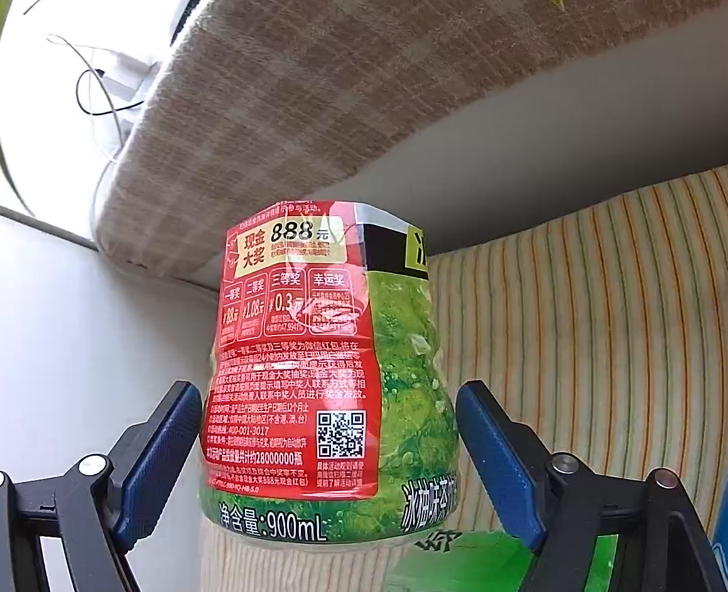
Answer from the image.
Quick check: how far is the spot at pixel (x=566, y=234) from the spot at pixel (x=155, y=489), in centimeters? Estimated: 20.4 cm.
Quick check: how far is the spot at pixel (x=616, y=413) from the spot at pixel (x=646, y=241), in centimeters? Estimated: 8.1 cm.
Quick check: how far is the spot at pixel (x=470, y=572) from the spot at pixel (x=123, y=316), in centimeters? Estimated: 44.2 cm.
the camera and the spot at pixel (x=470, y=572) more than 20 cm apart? No
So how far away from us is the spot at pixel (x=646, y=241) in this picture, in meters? 0.148 m from the camera.
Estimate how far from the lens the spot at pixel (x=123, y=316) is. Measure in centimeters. 39.8 cm, roughly.
